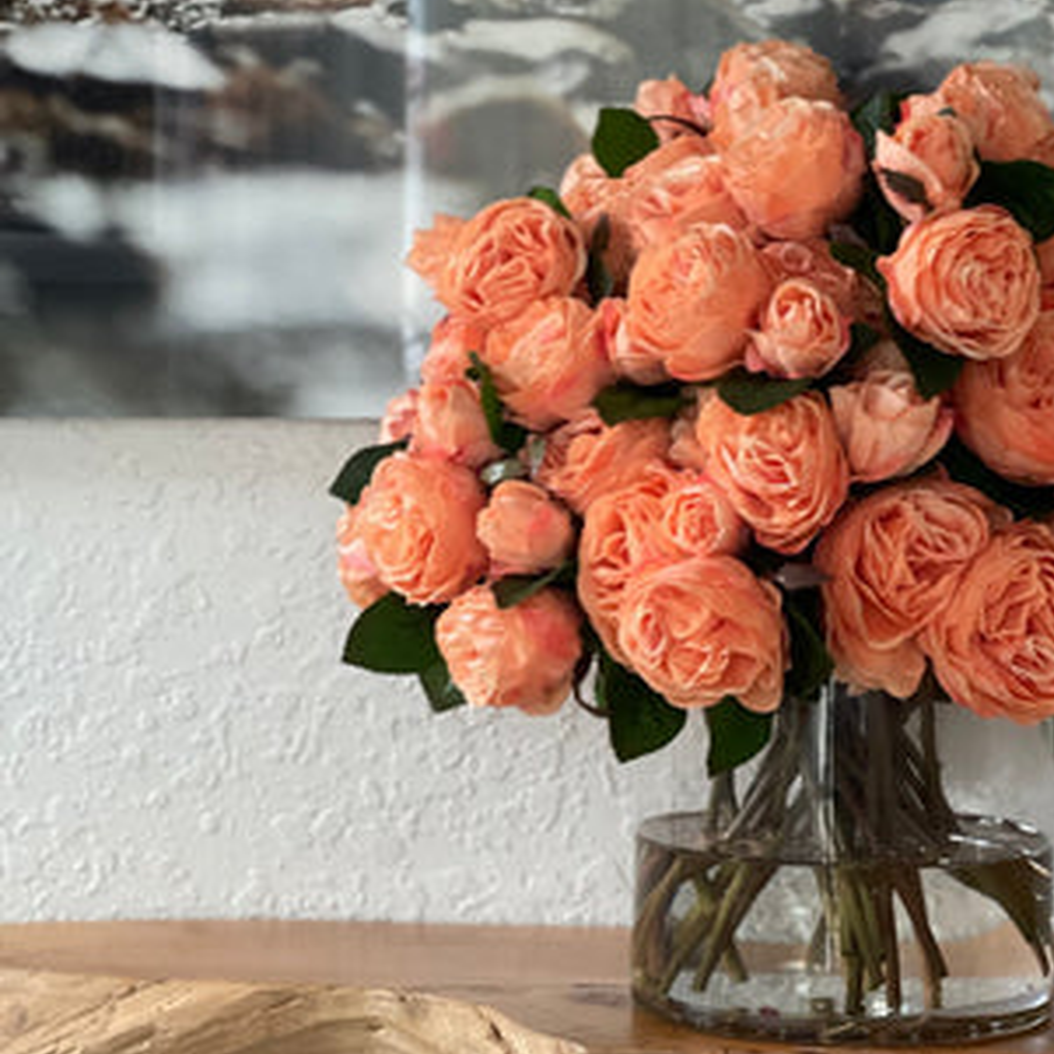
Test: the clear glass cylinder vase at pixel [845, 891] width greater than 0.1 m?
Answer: Yes.
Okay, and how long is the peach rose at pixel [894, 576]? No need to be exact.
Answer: About 0.1 m.
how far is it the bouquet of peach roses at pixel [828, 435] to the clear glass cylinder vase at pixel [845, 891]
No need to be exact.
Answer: About 0.2 m.
